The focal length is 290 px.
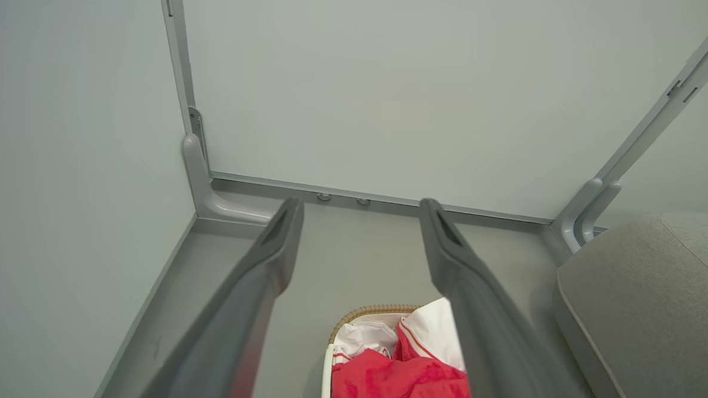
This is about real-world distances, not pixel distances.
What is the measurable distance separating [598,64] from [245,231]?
791 millimetres

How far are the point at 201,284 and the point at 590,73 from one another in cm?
84.8

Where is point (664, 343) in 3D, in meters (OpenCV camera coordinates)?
(0.439, 0.204, 0.391)

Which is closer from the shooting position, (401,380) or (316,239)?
(401,380)

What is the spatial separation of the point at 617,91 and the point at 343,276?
0.677 meters

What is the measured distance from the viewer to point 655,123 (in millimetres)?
615

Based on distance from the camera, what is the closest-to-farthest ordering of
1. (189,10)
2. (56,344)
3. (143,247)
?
(56,344)
(143,247)
(189,10)

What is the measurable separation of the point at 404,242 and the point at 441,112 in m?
0.326

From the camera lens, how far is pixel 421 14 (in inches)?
18.45

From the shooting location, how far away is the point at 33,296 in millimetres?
239

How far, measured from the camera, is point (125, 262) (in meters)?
0.368

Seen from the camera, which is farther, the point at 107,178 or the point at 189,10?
the point at 189,10

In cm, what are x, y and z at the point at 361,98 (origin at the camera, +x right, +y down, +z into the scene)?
(1.6, -19.5, 56.3)

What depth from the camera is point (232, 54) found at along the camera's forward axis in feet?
1.643

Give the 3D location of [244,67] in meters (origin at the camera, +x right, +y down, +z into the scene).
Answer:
(-0.197, -0.238, 0.516)

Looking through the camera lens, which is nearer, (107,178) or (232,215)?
(107,178)

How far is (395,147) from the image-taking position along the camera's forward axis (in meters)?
0.638

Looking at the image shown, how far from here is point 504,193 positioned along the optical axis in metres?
0.735

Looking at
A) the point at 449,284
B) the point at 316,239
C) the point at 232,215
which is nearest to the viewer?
the point at 449,284

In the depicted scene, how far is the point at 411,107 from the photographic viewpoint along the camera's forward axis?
57.8 centimetres

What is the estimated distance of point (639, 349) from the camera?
42.2 cm

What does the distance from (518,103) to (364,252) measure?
45.5 cm

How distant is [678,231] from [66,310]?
81.1 centimetres
